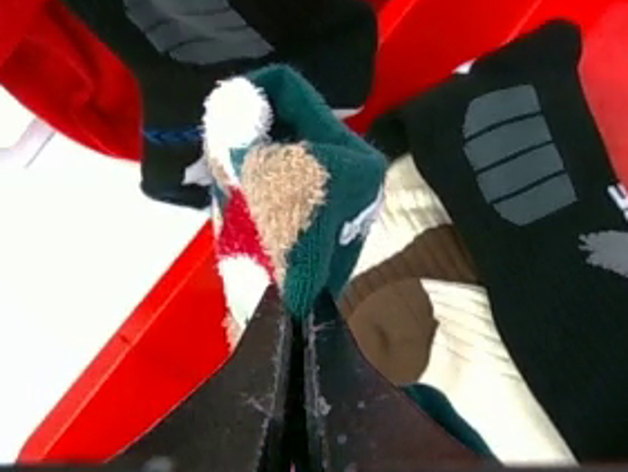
- Is pixel (363, 334) more in the foreground than the dark teal sock seen at (314, 177)?
- No
- Checking: how far is pixel (132, 142) from my camera right now? Say it as you would aloud.
- Nineteen inches
- What's the range from the camera to pixel (68, 222)? Say it as you would aloud.
- Twenty inches
- how far away is pixel (1, 408) from the camera in this shot
Say it as you would aloud.
- Eighteen inches
- How far is it from pixel (419, 309) over to the dark teal sock seen at (314, 177)? Say it as you would aloud.
- Ten inches
- depth from camera for pixel (419, 309)
Say it as you would aloud.
- Fourteen inches
- whats closer to the camera pixel (112, 280) or pixel (553, 162)
- Pixel (553, 162)
- Between pixel (68, 222) and pixel (553, 162), what's the distance? Say it as you would aloud.
- Eleven inches
